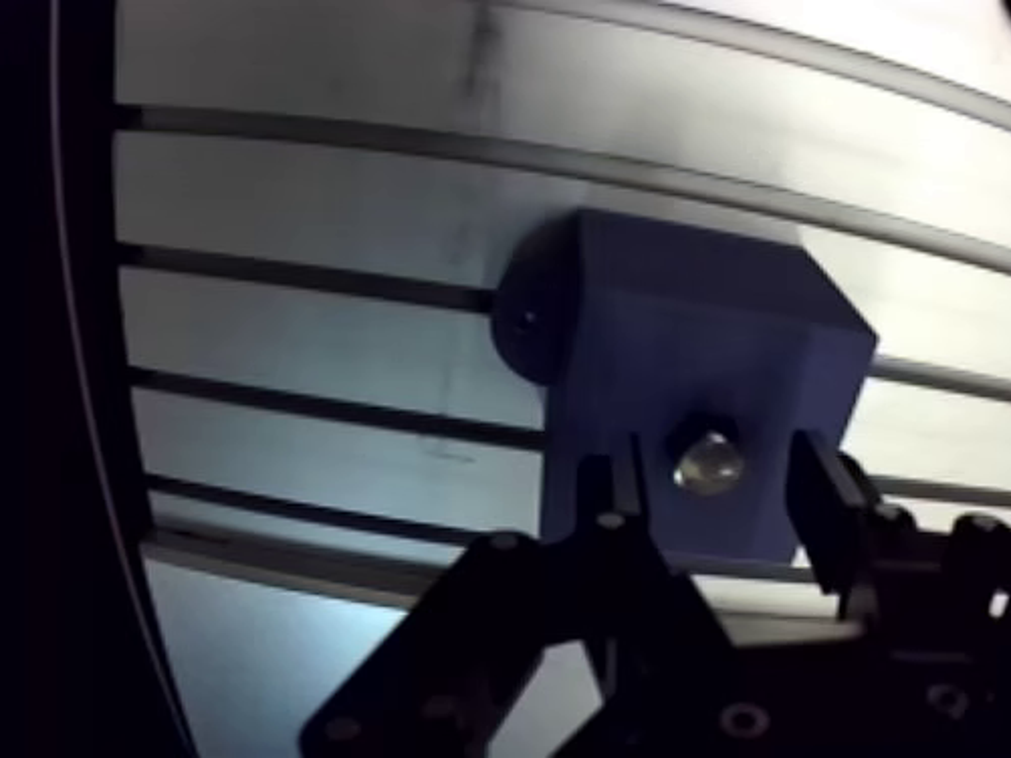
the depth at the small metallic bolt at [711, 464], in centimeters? The small metallic bolt at [711, 464] sits about 18.6 centimeters away.
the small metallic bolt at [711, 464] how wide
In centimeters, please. It measures about 1.7 centimeters.
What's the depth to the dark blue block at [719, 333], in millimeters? Estimated at 178 millimeters.
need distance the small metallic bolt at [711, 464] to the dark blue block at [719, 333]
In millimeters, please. Around 32 millimeters.
